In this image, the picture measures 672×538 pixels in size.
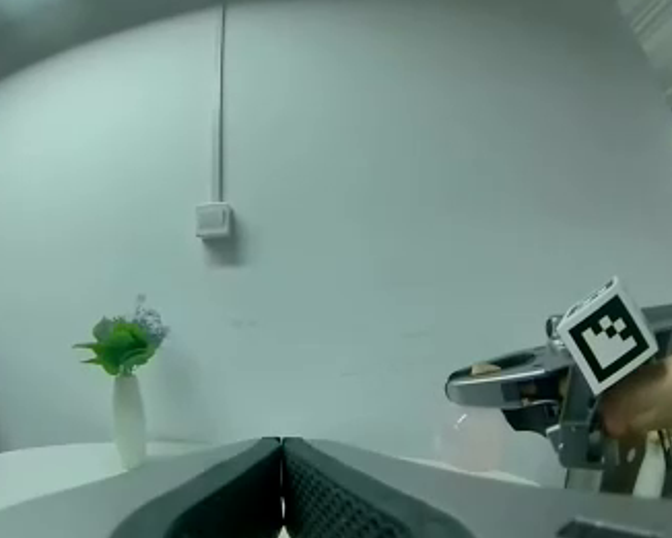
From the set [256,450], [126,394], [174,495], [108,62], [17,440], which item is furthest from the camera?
[108,62]

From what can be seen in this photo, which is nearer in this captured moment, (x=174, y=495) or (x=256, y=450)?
(x=174, y=495)

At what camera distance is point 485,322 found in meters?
0.796

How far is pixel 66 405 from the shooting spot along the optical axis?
0.659m

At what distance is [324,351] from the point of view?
75.2 centimetres

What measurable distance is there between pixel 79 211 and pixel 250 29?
813 millimetres

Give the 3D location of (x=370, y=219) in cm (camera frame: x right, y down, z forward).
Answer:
(8.8, -12.7, 80.9)

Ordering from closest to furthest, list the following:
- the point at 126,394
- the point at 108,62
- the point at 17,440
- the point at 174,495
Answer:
the point at 174,495 → the point at 126,394 → the point at 17,440 → the point at 108,62

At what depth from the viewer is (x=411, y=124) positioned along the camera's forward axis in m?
0.858

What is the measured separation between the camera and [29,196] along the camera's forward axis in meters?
0.738

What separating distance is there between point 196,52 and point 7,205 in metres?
0.871

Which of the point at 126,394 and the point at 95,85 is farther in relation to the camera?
the point at 95,85

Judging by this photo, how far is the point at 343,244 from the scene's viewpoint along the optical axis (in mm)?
794

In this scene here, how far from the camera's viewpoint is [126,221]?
75.5cm

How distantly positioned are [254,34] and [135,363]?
3.432 ft

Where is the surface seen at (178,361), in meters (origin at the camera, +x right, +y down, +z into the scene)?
(-0.404, 0.242, 0.714)

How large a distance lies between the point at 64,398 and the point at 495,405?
1060 millimetres

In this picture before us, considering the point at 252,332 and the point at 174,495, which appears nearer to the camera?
the point at 174,495

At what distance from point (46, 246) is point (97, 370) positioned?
44.5cm

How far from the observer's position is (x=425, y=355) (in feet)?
2.528

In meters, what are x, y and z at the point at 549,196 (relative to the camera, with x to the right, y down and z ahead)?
(0.637, -0.216, 0.865)

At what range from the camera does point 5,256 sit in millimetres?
701

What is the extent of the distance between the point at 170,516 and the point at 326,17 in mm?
1232
